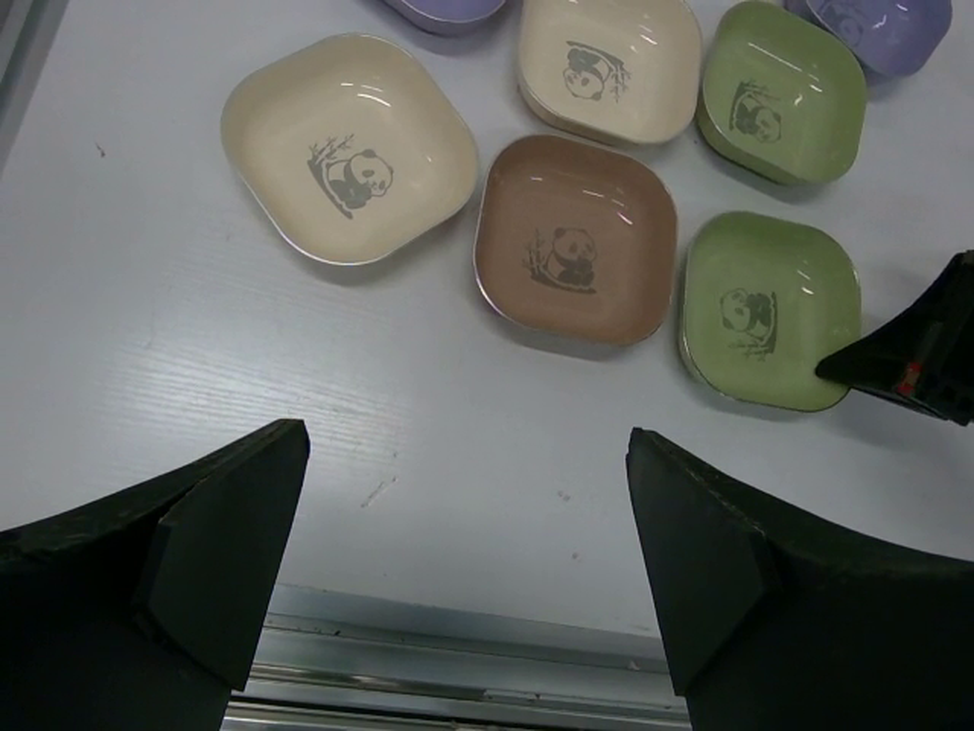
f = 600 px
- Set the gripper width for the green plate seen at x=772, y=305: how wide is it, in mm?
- 139 mm.
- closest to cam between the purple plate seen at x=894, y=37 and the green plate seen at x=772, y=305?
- The green plate.
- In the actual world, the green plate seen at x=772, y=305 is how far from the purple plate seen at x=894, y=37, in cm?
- 30.9 cm.
